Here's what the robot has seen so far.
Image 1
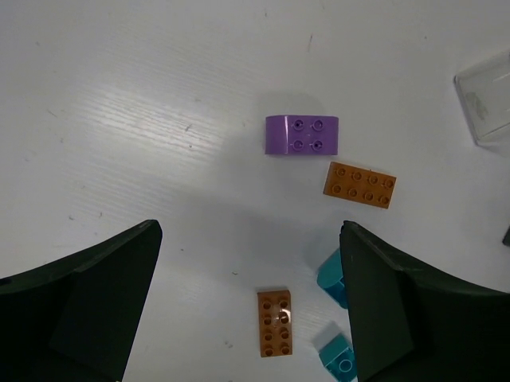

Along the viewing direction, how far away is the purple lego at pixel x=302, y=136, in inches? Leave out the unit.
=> 10.0
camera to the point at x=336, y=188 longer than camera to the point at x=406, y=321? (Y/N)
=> Y.
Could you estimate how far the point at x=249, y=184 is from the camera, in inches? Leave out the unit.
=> 11.3
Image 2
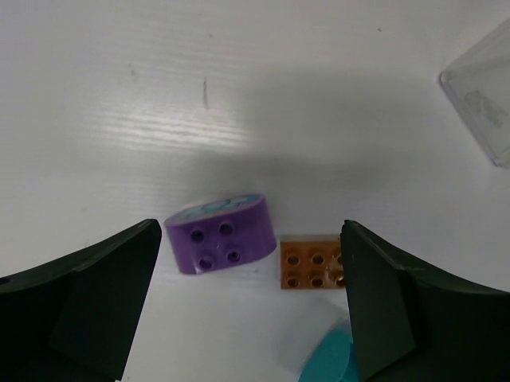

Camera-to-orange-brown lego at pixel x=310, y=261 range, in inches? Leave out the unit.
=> 8.0
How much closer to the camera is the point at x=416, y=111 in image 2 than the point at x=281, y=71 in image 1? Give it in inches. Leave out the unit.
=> 3.3
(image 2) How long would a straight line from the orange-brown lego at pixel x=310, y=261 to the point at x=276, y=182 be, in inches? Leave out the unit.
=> 2.2
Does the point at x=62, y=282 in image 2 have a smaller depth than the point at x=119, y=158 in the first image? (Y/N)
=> Y.
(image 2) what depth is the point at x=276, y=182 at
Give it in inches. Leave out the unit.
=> 8.0
